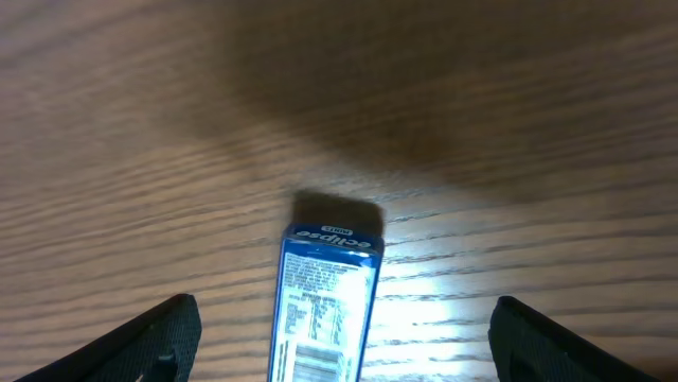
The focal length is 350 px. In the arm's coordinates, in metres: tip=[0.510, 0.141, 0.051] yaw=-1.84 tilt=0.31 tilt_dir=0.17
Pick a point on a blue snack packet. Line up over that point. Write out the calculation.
Blue snack packet: pixel (331, 255)
Going straight down, the gripper lands at: (351, 267)
Gap right in the image ~ -0.008 m
Gap up in the image ~ 0.004 m
Image right, in the arm's axes = (cos(yaw), sin(yaw)) = (cos(-1.84), sin(-1.84)) = (-0.266, -0.964)
Image up, in the arm's axes = (-sin(yaw), cos(yaw)) = (0.964, -0.266)
Move = gap right * image right + gap up * image up = -0.008 * (-0.266, -0.964) + 0.004 * (0.964, -0.266) = (0.006, 0.007) m
Target = tip + move = (0.510, 0.141) + (0.006, 0.007) = (0.516, 0.148) m
Length of the move = sqrt(0.006**2 + 0.007**2) = 0.009 m
Lined up already (within 0.02 m)? 0.009 < 0.02, so yes
